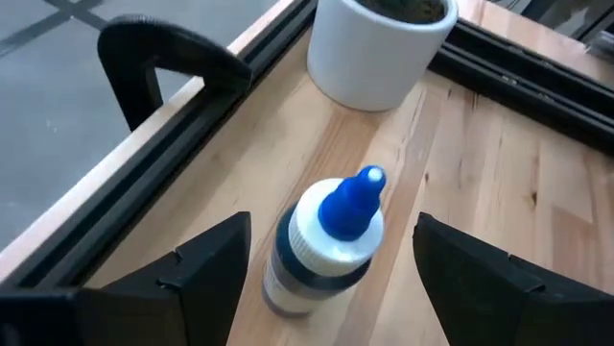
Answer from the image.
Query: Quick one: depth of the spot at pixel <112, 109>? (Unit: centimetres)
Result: 110.5 cm.
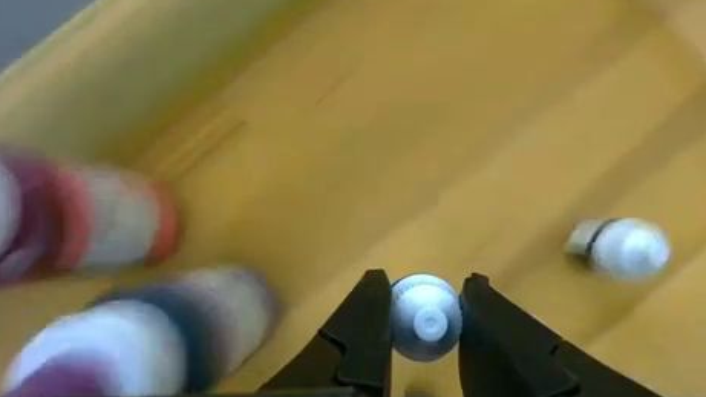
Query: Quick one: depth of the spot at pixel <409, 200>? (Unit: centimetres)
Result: 19.4 cm.
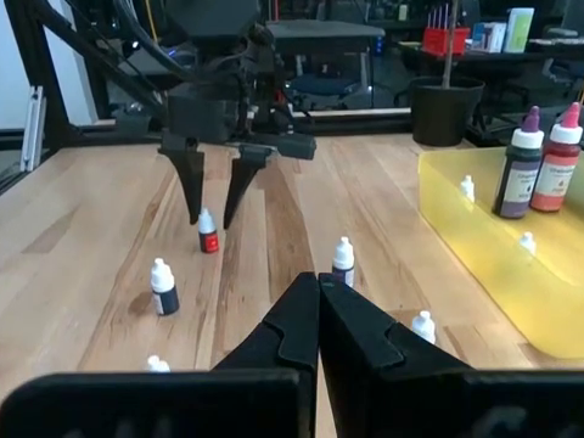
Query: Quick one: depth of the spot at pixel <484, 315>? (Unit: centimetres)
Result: 31.9 cm.
